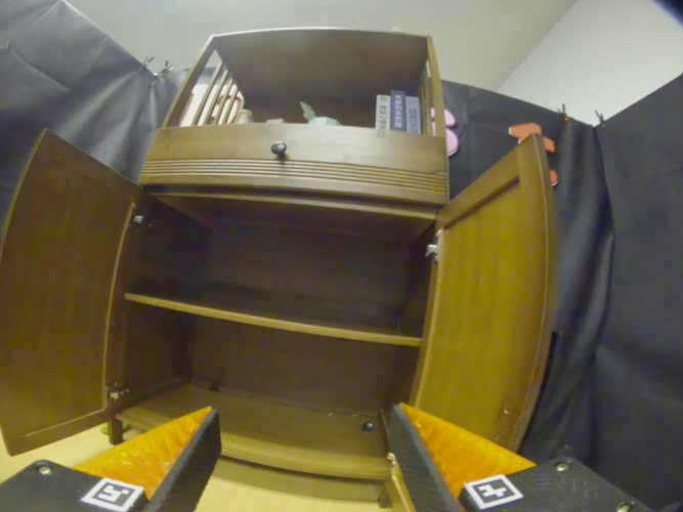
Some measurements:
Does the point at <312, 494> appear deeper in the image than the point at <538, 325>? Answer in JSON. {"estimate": true}
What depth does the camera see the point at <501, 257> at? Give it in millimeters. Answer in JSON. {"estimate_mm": 286}
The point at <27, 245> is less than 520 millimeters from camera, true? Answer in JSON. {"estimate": true}
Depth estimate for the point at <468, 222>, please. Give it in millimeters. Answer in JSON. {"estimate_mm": 390}
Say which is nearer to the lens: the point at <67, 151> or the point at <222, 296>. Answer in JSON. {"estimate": "point at <67, 151>"}
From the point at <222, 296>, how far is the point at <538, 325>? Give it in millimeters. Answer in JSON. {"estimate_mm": 769}
